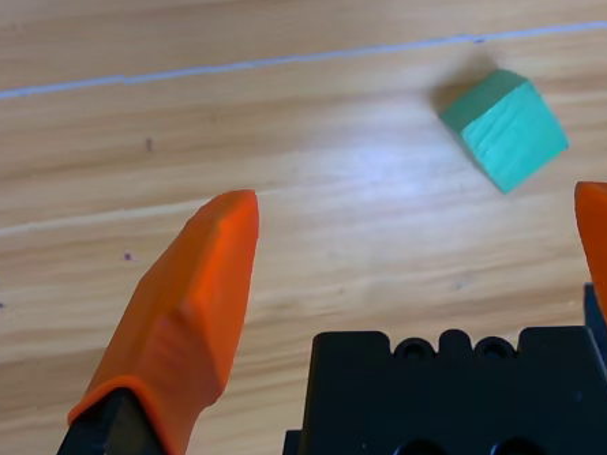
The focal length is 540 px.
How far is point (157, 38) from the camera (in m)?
0.251
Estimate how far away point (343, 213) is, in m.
0.291
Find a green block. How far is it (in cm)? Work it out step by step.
Location: (502, 119)
Edges: (475, 87), (538, 168)
Apparent span = sqrt((538 - 475)^2 + (168 - 87)^2) = 103 px
Real span: about 5.1 cm
Distance = focal length * real span / apparent span = 540 * 5.1 / 103 = 26.7 cm
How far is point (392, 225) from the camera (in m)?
0.297
